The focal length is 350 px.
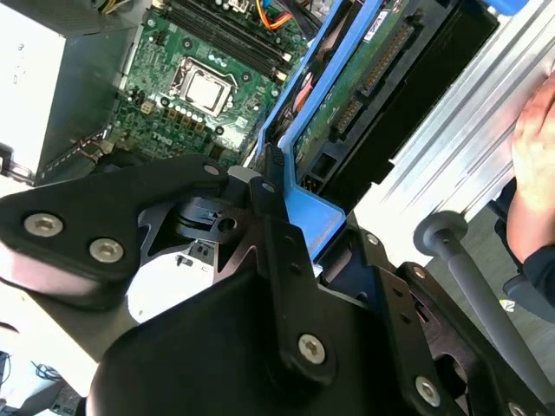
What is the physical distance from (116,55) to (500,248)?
1.71 meters

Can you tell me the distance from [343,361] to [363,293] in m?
0.03

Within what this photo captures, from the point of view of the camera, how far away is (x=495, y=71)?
0.42 meters

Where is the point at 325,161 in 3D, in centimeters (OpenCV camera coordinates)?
(2.0, -1.7, 13.7)

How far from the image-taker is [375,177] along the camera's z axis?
137 mm

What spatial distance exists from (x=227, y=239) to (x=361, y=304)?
0.151 ft

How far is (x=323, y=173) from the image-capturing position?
5.50 inches

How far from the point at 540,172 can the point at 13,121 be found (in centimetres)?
58.5

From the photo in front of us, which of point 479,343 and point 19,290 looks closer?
point 19,290

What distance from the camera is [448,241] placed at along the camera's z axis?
0.50 m

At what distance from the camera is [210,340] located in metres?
0.07

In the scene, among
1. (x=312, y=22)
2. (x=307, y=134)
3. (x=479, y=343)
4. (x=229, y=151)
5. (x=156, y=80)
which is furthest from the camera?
(x=229, y=151)

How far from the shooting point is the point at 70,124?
33.9 cm

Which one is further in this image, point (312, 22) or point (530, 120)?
point (530, 120)

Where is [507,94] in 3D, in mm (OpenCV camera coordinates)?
(293, -141, 430)

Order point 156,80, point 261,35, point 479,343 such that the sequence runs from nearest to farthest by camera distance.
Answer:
point 479,343 → point 261,35 → point 156,80

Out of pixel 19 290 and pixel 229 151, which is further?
pixel 229 151

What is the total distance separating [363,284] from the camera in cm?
10.7

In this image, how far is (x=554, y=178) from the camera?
43.1 centimetres

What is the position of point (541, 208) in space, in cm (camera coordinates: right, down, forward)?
(37.6, 0.5, 48.2)

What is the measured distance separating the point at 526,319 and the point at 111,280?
2.26m

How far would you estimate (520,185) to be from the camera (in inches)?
18.95

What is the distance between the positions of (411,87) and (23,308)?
12.6 centimetres
